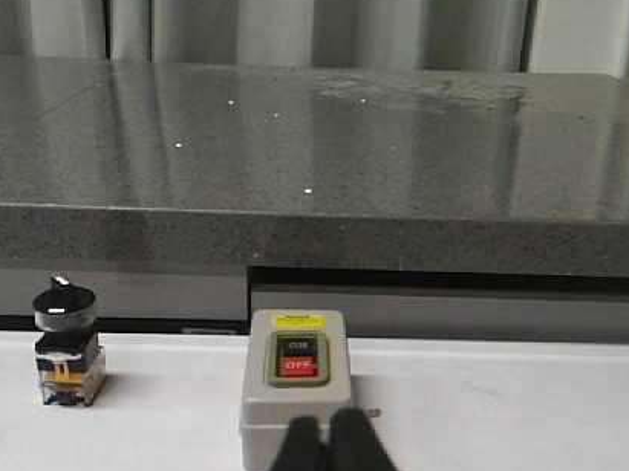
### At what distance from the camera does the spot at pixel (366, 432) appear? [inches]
approximately 4 in

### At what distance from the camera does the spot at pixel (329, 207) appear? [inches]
approximately 20 in

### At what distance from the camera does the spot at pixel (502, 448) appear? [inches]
approximately 17 in

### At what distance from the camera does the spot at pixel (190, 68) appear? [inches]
approximately 41 in

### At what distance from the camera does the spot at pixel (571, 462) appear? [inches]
approximately 16 in

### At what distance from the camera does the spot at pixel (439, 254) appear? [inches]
approximately 20 in

